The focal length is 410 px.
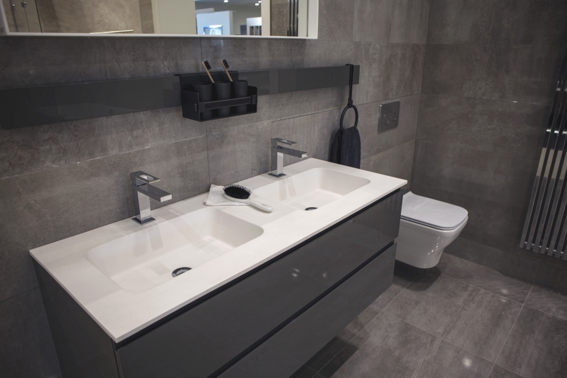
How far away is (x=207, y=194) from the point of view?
1657 millimetres

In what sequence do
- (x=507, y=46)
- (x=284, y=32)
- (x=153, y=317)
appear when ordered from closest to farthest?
1. (x=153, y=317)
2. (x=284, y=32)
3. (x=507, y=46)

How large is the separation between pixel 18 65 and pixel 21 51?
1.5 inches

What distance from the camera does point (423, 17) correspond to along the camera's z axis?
2.72 metres

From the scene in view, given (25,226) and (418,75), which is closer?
(25,226)

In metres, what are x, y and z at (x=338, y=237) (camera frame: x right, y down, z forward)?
(0.21, 0.18, 1.53)

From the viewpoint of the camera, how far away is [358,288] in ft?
5.80

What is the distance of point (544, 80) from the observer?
2412 millimetres

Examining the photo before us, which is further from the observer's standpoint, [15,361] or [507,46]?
[507,46]

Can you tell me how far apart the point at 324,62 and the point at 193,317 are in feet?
4.83

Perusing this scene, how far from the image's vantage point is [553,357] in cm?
205

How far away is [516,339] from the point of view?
2.17m

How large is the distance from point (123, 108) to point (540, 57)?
2364 mm

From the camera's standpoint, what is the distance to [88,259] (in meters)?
1.21

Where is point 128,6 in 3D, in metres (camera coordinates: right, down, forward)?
(-0.47, -0.56, 1.25)

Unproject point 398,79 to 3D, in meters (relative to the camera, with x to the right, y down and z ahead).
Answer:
(0.75, -0.71, 2.64)

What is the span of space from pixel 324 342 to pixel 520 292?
1.65 m

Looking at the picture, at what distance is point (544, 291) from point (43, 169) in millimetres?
2853

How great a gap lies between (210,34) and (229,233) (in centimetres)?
73

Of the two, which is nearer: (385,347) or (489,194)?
(385,347)

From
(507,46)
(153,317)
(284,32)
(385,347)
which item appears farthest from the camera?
(507,46)

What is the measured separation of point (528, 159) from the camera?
101 inches

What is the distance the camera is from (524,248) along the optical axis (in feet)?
8.87
